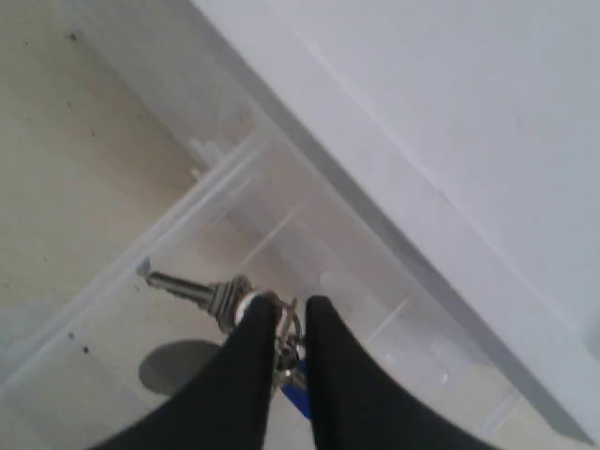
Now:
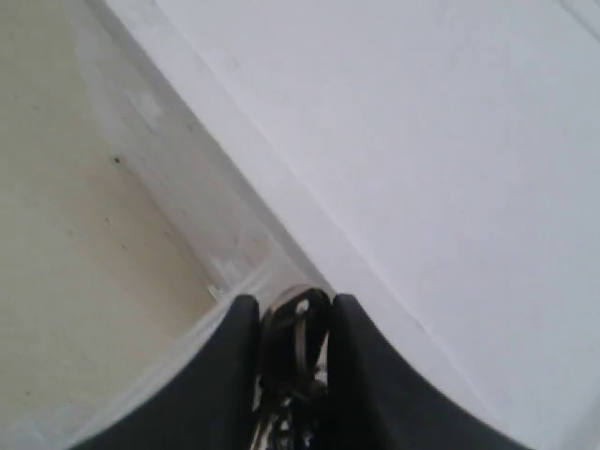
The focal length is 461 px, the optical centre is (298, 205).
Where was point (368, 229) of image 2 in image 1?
[379, 89]
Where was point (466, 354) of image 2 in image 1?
[496, 233]
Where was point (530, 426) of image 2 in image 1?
[566, 306]
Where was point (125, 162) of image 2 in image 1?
[83, 39]
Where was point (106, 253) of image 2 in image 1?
[76, 145]
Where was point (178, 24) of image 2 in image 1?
out of view
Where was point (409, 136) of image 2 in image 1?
out of view
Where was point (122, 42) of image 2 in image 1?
out of view
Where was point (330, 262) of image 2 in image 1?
[333, 132]
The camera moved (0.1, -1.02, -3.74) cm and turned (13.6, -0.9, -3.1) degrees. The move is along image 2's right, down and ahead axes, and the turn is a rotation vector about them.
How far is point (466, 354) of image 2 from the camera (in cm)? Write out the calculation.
Match in image 1: (496, 233)
Lens distortion: small
With the camera's turn undone = (496, 233) rotated by (-13.6, 0.9, 3.1) degrees = (509, 359)
Shift in x = 509 - 466 = 43 px
Pixels from centre = 509 - 298 = 211 px
Depth = (focal length * move right - pixels from centre * move ahead) / shift = (461 * 0.1 - 211 * (-3.74)) / 43 = (46.1 - (-789.14)) / 43 = 835.24 / 43 = 19.4 cm
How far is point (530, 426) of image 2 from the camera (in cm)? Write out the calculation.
Match in image 1: (566, 306)
Lens distortion: small
With the camera's turn undone = (566, 306) rotated by (-13.6, 0.9, 3.1) degrees = (591, 448)
Shift in x = 591 - 530 = 61 px
Pixels from centre = 591 - 298 = 293 px
Depth = (focal length * move right - pixels from centre * move ahead) / shift = (461 * 0.1 - 293 * (-3.74)) / 61 = (46.1 - (-1095.82)) / 61 = 1141.92 / 61 = 18.7 cm
